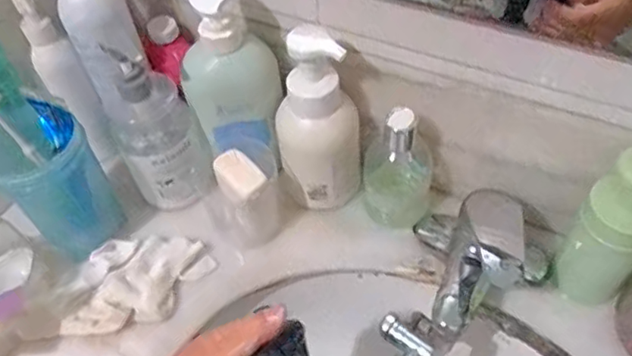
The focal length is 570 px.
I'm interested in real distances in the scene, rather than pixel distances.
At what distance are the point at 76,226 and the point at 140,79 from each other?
0.590ft

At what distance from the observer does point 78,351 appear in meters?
0.519

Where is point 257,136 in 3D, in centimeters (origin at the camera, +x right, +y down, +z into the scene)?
(-5.9, -4.1, 57.3)

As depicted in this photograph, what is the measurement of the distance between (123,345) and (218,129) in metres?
0.221

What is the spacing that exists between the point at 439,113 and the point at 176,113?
24.4 centimetres

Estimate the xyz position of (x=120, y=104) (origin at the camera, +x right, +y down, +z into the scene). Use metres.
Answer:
(-0.177, -0.067, 0.517)

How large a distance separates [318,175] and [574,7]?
38.1 centimetres

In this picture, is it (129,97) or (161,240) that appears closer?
(129,97)

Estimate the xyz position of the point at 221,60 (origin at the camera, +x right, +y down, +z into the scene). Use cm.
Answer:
(-8.7, -10.7, 52.4)

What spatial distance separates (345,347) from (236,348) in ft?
0.973

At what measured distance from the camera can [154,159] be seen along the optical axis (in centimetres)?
54.0

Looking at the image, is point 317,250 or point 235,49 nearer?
point 235,49

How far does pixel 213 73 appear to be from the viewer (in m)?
0.528

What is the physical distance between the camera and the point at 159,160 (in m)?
0.542

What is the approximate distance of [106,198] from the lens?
57.7 centimetres

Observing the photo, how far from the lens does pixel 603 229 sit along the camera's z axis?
1.468 ft

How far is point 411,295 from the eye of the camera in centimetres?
62.9

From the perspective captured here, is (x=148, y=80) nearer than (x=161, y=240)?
Yes

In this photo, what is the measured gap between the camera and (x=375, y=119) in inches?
21.81

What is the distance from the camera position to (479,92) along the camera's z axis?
1.584 feet
